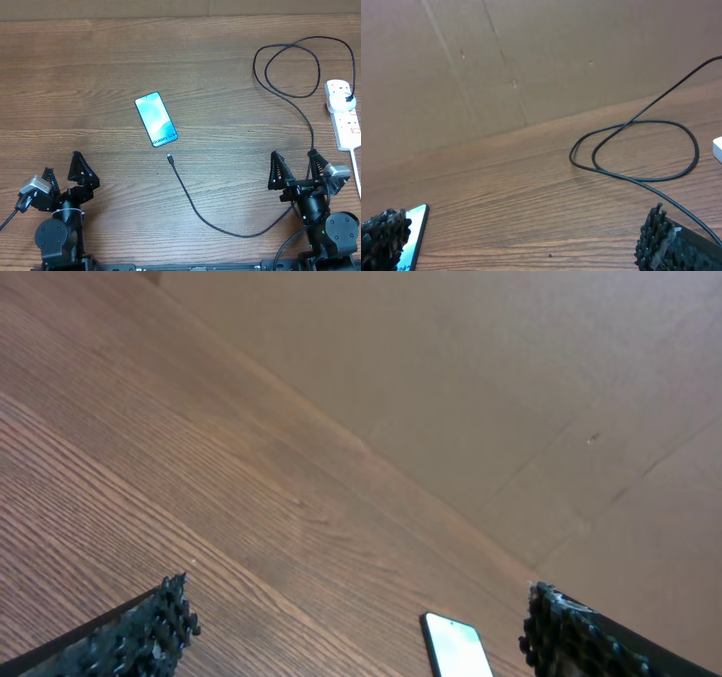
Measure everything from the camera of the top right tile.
Operator: Quick check: fingertips to the charger at (641, 150), along the approach axis, how far in mm?
Robot: Approximately 287 millimetres.
Operator: What's the left-right separation from the fingertips to the charger at (641, 150) in mm?
Robot: Right 190 millimetres.
